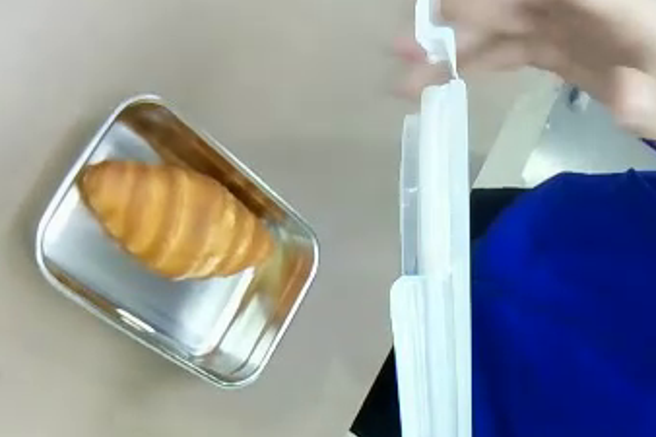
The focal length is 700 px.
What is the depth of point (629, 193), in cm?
59.1
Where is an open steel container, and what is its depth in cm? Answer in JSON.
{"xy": [185, 313], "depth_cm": 48.6}
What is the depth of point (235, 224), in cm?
45.5
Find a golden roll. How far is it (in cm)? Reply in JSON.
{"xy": [171, 216], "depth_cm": 42.2}
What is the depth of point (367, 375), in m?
0.63
